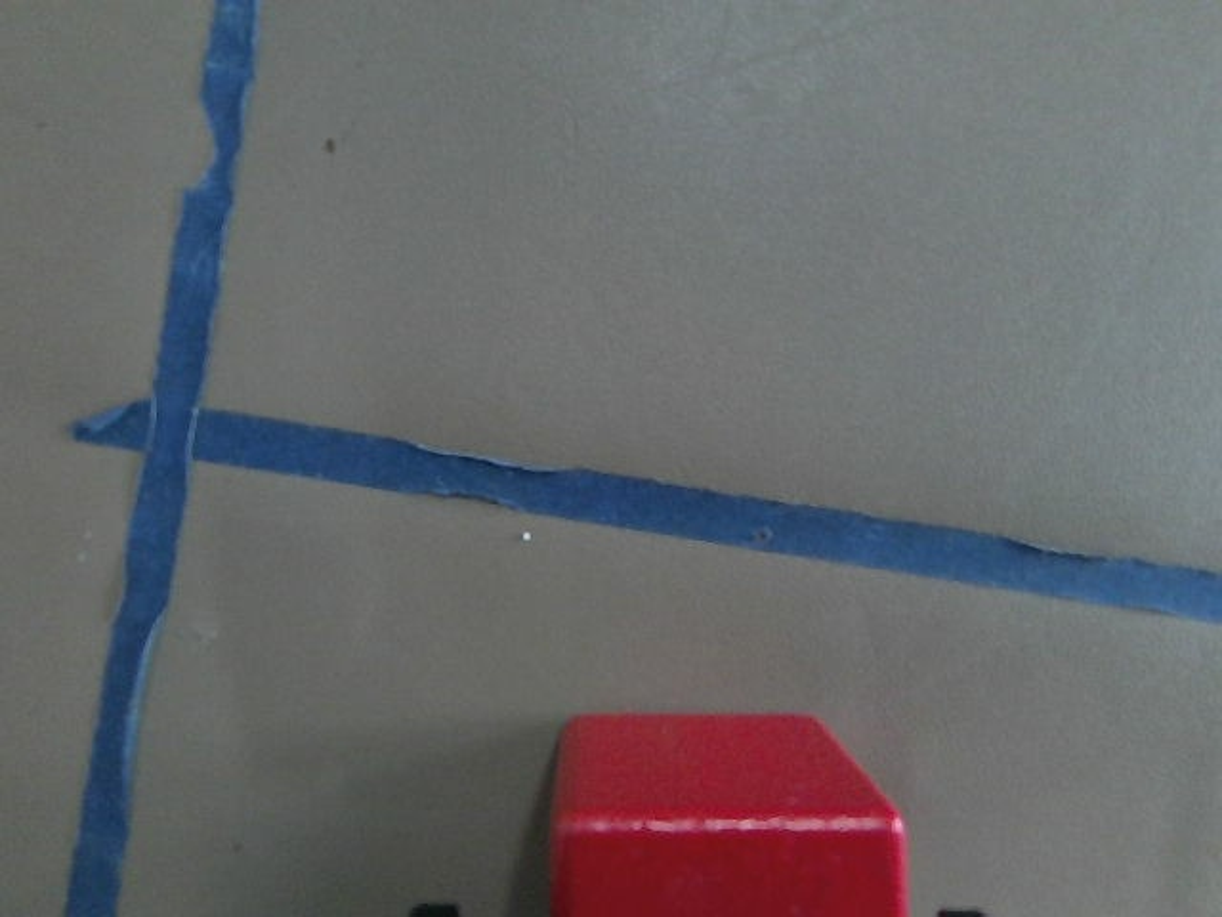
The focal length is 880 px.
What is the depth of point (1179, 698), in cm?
17.3
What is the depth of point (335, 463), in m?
0.169
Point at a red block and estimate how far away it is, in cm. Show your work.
Pixel: (684, 816)
Opposite edges: (554, 815), (898, 815)
Apparent size = 898 - 554 = 344 px
Actual size ≈ 4.7 cm
Depth = focal length * actual size / apparent size = 880 * 4.7 / 344 = 12.0 cm
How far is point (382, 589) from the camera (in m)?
0.170
